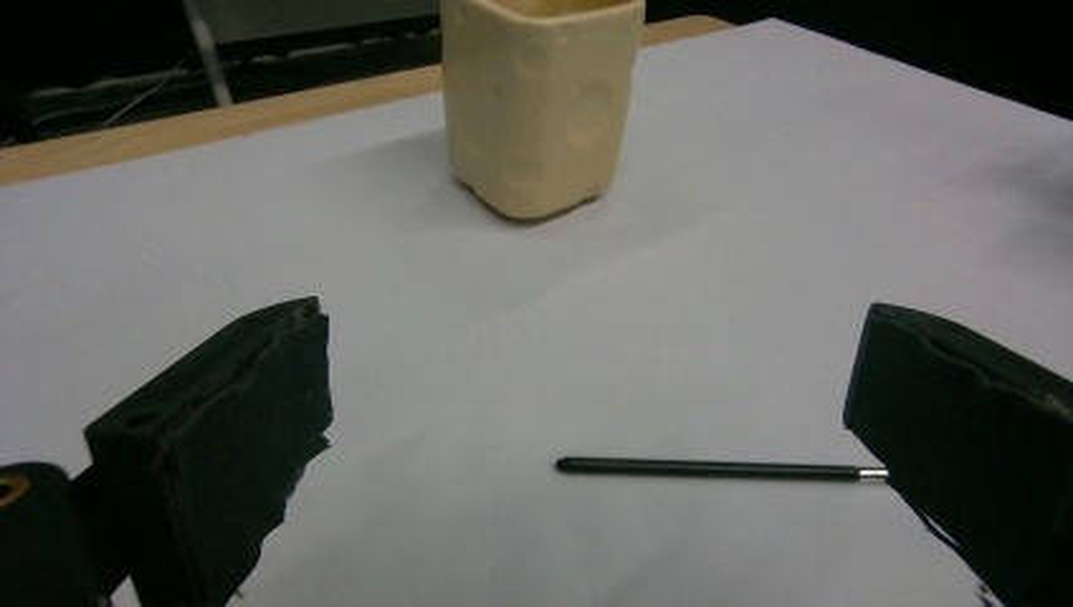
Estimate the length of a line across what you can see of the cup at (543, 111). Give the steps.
Real span: about 9.8 cm
Edges: (446, 111), (626, 111)
Span in the image = 626 - 446 = 180 px
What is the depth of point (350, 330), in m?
0.249
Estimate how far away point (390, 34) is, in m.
2.126
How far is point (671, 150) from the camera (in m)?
0.393
